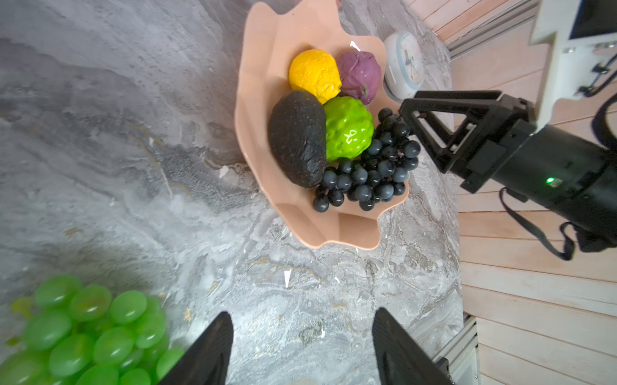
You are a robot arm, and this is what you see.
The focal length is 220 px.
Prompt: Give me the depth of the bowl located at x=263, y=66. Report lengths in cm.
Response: 20.8 centimetres

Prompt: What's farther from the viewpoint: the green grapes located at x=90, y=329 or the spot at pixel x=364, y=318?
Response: the spot at pixel x=364, y=318

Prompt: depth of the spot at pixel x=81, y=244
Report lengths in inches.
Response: 6.0 inches

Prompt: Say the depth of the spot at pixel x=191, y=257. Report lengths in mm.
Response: 194 millimetres

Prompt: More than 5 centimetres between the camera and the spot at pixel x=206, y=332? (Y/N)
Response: Y

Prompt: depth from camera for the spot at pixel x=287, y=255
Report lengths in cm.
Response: 25.4 centimetres

